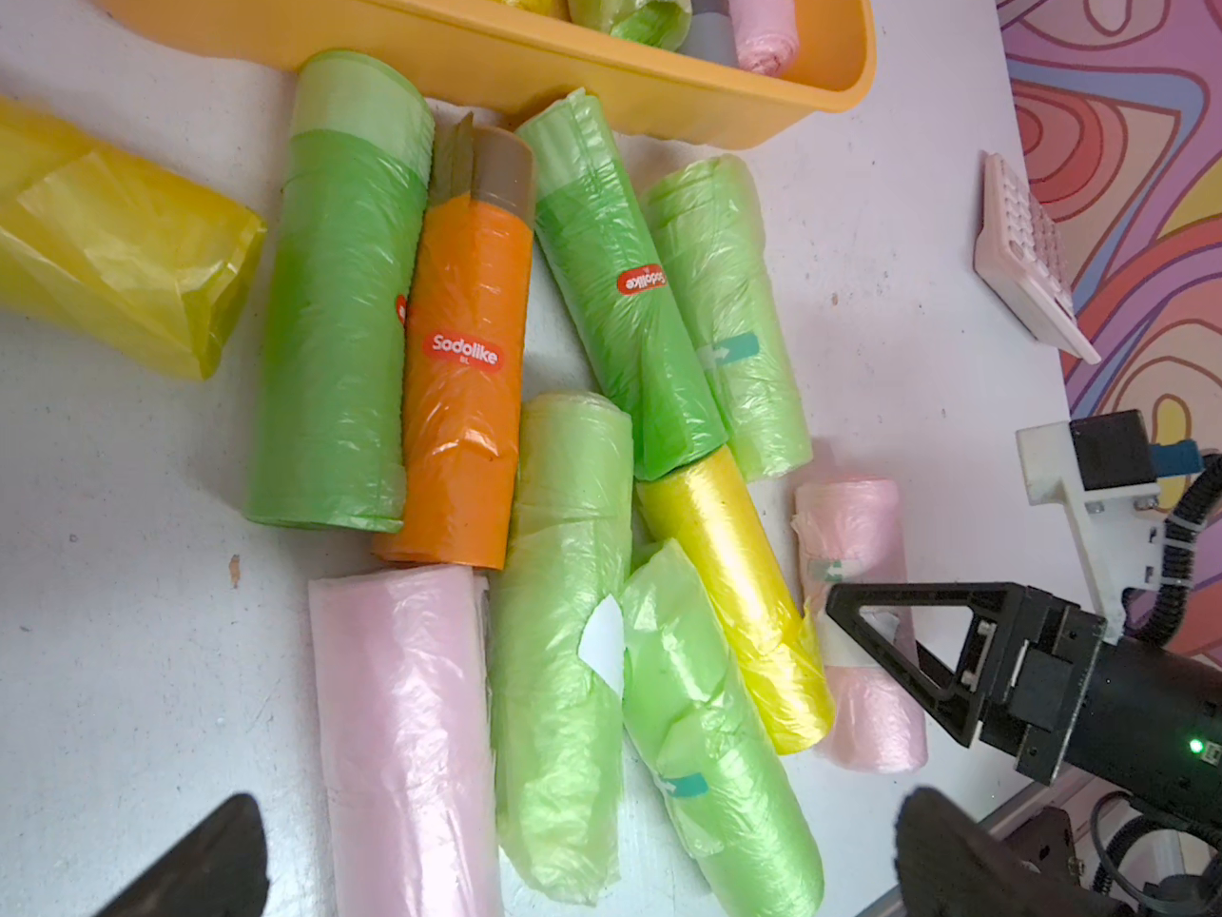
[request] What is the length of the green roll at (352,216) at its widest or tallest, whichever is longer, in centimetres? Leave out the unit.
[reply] 14.6
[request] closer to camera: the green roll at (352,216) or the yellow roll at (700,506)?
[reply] green roll
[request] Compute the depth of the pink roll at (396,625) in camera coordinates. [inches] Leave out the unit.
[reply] 7.3
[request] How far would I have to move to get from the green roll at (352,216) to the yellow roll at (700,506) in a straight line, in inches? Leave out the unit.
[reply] 6.5
